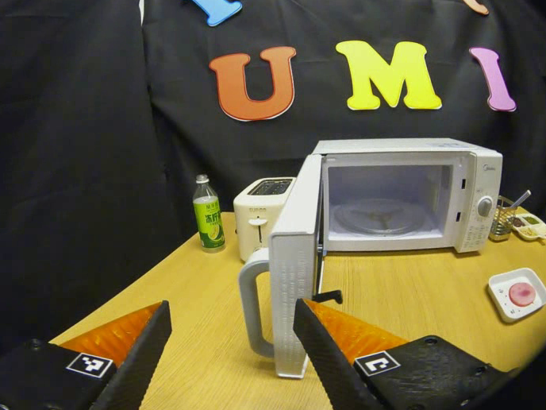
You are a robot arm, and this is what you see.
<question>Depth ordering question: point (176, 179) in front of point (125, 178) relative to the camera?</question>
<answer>No</answer>
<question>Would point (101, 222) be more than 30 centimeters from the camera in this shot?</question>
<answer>Yes</answer>
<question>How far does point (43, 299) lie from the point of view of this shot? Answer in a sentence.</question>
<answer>I'd estimate 51.0 centimeters.</answer>
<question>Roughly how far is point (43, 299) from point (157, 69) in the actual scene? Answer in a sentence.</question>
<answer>They're about 100.8 centimeters apart.</answer>
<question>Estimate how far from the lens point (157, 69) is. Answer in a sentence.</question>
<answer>I'd estimate 72.9 centimeters.</answer>
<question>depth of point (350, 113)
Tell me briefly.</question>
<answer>Depth: 75.8 centimeters.</answer>
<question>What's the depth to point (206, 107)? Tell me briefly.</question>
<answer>79.8 centimeters, roughly.</answer>
